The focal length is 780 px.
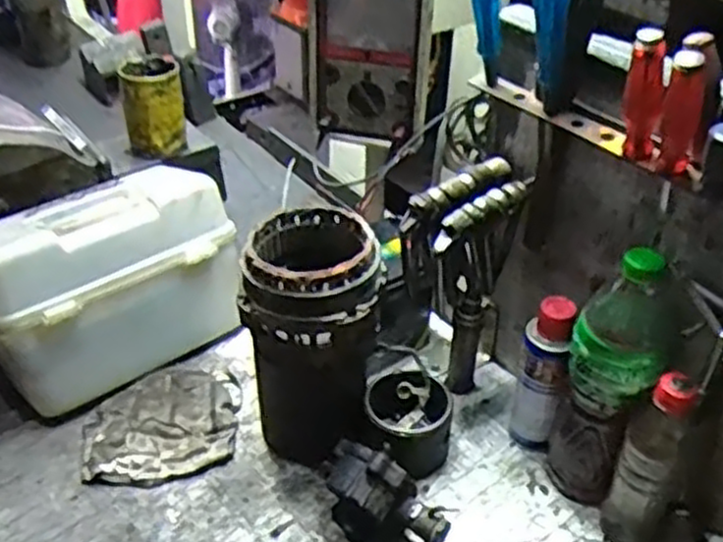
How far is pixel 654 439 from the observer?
642 millimetres

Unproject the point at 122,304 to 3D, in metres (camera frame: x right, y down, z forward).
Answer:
(-0.254, 0.036, 0.828)

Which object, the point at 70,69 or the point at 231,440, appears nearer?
the point at 231,440

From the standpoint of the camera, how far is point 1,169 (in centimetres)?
86.6

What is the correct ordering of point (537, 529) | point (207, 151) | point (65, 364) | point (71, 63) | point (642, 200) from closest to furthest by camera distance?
point (642, 200) → point (537, 529) → point (65, 364) → point (207, 151) → point (71, 63)

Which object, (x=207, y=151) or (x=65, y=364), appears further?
(x=207, y=151)

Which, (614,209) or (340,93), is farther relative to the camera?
(340,93)

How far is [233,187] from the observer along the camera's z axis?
1.246 m

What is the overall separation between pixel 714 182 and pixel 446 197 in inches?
9.35

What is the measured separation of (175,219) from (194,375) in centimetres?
17.7

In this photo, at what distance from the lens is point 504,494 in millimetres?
771

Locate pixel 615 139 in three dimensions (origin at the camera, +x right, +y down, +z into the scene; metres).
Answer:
(0.201, -0.104, 0.618)

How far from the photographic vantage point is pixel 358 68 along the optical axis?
2.589ft

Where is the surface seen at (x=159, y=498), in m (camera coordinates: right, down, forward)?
(-0.196, 0.221, 0.761)

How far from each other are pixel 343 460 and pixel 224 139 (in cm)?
83.5

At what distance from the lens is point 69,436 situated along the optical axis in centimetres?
81.0

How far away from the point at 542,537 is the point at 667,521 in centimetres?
12.3

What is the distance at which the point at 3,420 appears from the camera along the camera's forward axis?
0.836 meters

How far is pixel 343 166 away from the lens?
4.695 ft

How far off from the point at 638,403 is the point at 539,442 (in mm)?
150

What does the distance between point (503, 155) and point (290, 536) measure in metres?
0.412

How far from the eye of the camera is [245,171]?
1323 mm

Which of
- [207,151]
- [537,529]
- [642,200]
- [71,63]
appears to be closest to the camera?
[642,200]
